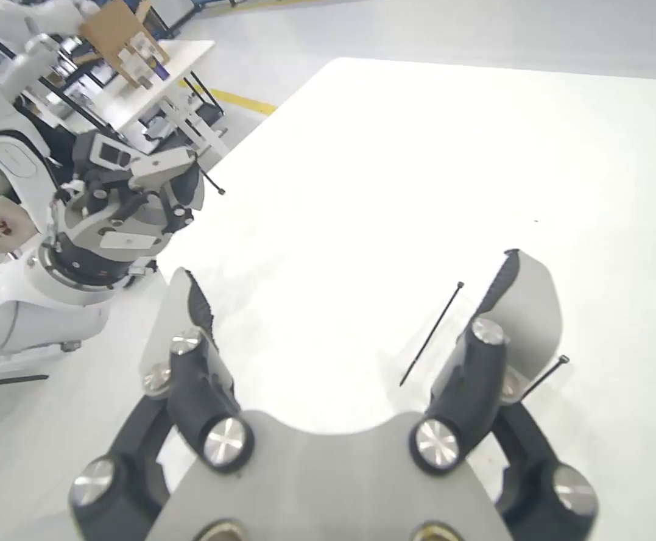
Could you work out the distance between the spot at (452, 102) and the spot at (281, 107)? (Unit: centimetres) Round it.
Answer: 38 cm
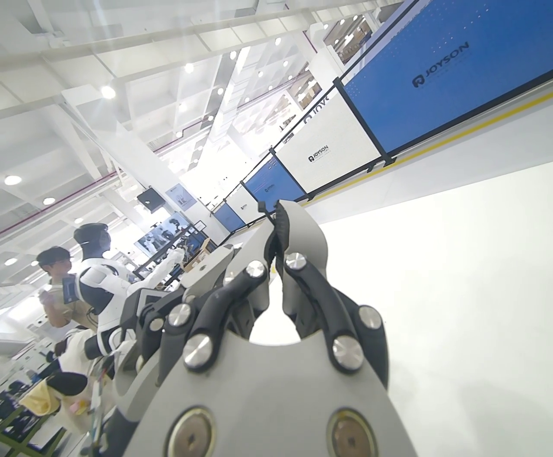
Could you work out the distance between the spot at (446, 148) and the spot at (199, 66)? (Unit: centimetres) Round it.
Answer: 514 cm
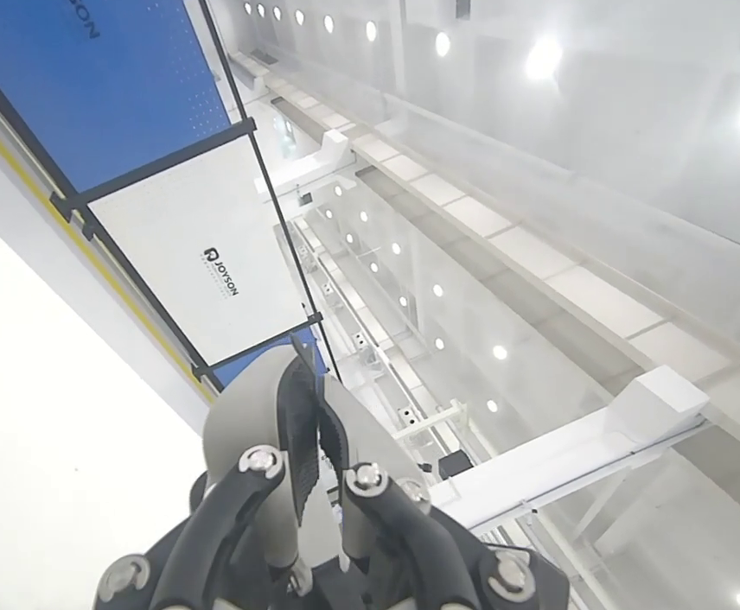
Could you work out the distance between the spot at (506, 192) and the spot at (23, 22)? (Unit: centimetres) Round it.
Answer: 410 cm
